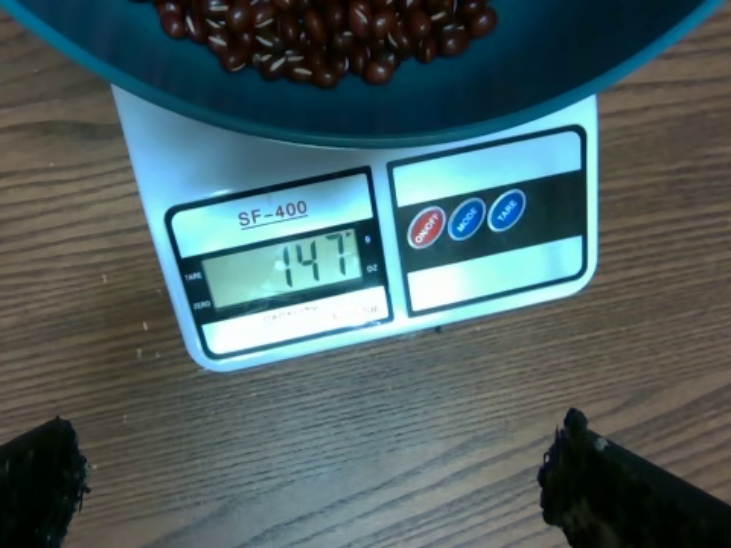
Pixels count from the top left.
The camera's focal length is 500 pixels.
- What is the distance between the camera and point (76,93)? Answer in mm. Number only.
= 163
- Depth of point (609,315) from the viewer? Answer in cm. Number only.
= 21
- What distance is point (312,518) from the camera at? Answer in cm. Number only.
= 21
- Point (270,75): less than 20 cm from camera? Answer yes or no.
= Yes.
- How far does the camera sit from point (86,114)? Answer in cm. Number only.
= 16
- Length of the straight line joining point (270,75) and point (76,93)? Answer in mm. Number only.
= 84
